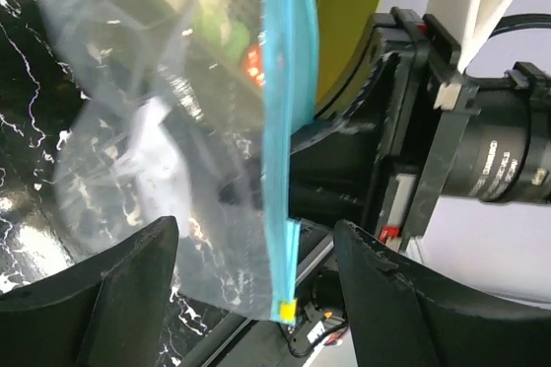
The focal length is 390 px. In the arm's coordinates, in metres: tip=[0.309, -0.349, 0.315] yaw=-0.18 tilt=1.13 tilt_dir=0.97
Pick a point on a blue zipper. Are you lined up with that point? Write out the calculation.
Blue zipper: pixel (286, 125)
Going straight down, the gripper lands at: (55, 220)
Offset right in the picture ~ 0.023 m
Offset up in the picture ~ 0.046 m
Picture right, in the arm's axes = (cos(yaw), sin(yaw)) = (cos(-0.18), sin(-0.18)) = (0.984, -0.179)
Picture up, in the arm's axes = (-sin(yaw), cos(yaw)) = (0.179, 0.984)
Move = offset right * picture right + offset up * picture up = 0.023 * (0.984, -0.179) + 0.046 * (0.179, 0.984) = (0.031, 0.041) m
New position = tip + move = (0.309, -0.349) + (0.031, 0.041) = (0.340, -0.308) m
Distance to move = sqrt(0.031**2 + 0.041**2) = 0.051 m
Lined up (within 0.02 m)? 0.051 >= 0.02, so no
